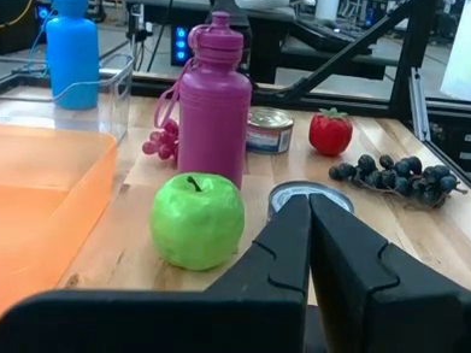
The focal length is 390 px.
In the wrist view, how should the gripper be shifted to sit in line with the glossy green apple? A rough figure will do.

Slide 0.07 m left and 0.10 m down.

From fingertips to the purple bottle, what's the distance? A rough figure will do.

It measures 0.29 m.

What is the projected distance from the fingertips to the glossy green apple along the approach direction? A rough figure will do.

I'd say 0.16 m.

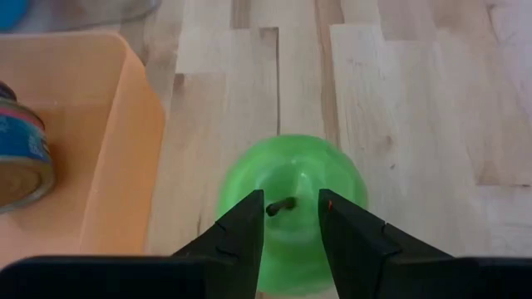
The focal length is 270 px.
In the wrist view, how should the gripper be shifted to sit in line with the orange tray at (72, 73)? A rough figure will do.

Slide 0.15 m left and 0.04 m up.

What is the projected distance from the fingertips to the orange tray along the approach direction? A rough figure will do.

I'd say 0.10 m.

